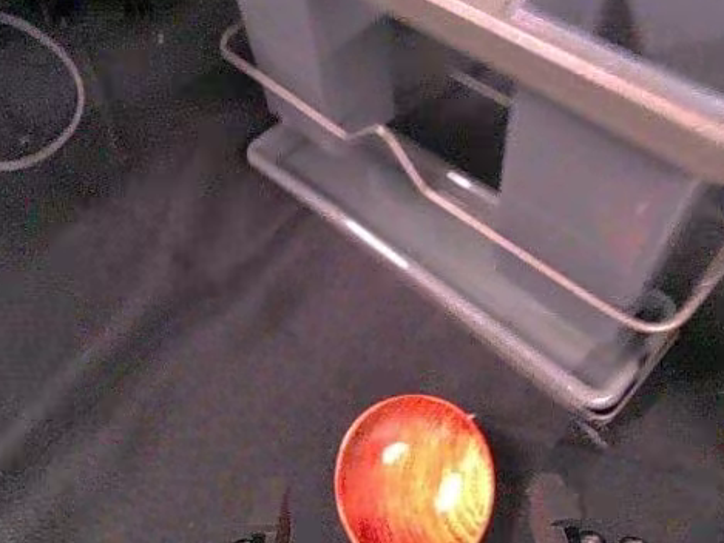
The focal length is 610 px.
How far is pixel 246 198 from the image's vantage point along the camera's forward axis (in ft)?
1.135

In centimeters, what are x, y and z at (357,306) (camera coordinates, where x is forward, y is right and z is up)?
(29.9, -0.2, -1.7)

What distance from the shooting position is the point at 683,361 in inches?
10.58

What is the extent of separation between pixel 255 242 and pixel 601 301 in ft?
0.621

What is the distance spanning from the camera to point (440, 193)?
1.045 feet

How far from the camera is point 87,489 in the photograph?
0.870 feet

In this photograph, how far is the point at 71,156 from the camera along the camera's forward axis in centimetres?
37.8

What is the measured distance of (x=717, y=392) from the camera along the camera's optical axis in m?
0.259

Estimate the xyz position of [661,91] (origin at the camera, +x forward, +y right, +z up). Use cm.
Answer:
(13.9, 6.9, 4.2)

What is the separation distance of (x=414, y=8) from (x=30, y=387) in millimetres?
251

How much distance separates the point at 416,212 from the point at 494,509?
0.495ft

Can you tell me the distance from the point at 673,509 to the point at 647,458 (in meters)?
0.021

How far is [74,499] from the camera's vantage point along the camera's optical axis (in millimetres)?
264

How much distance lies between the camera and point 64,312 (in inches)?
12.44

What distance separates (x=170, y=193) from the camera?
1.161ft

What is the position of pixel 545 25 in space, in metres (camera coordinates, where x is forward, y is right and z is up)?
(0.154, 0.047, 0.063)

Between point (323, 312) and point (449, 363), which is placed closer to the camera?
point (449, 363)

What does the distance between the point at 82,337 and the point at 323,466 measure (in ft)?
0.468

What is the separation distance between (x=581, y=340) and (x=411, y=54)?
0.231 metres

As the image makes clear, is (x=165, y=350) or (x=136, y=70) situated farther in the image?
(x=136, y=70)

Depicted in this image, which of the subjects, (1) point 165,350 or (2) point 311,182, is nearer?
(1) point 165,350

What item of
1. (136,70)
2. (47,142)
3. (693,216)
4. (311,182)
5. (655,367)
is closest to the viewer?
(693,216)

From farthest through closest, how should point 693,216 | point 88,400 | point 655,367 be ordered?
point 88,400 > point 655,367 > point 693,216
